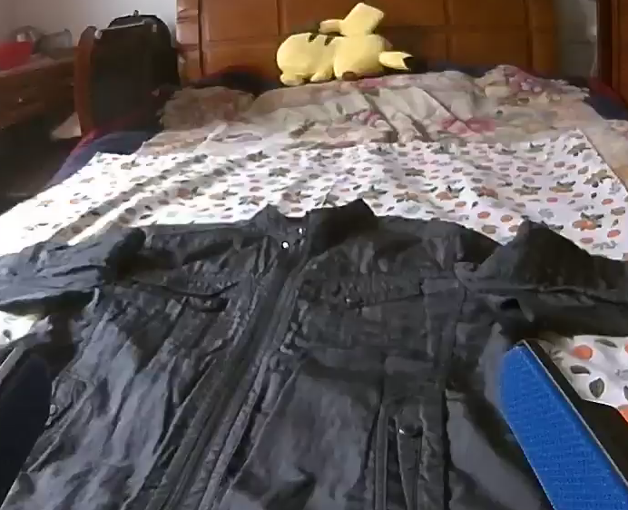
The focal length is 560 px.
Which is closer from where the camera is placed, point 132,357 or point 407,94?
point 132,357

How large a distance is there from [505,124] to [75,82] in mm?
1206

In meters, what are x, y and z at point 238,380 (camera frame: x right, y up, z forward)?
(-0.069, -0.118, 0.510)

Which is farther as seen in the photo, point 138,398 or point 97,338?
point 97,338

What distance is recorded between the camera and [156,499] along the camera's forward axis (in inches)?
14.19

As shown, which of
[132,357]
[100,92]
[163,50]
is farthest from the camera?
[163,50]

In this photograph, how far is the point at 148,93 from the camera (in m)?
1.87

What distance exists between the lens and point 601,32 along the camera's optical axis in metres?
1.59

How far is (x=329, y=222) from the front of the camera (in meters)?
0.79

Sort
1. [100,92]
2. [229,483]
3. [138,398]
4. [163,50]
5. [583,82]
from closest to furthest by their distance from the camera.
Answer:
[229,483] → [138,398] → [100,92] → [583,82] → [163,50]

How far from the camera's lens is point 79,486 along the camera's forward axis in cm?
36.7

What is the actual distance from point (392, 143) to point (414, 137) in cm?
6.3

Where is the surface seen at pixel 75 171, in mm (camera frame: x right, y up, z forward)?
(-610, 204, 1330)

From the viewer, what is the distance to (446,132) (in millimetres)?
1388

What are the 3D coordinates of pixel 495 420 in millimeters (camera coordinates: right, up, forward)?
(137, -127, 397)

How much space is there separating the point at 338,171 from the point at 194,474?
84.2 centimetres

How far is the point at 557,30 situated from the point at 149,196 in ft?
5.71

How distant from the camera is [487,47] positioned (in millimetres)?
1955

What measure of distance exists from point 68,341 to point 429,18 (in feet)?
6.06

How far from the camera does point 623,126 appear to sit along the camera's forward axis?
104.7 centimetres

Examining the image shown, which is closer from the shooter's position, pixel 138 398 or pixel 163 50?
pixel 138 398

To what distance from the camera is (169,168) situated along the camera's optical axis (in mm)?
1197

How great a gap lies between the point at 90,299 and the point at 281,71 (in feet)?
5.28
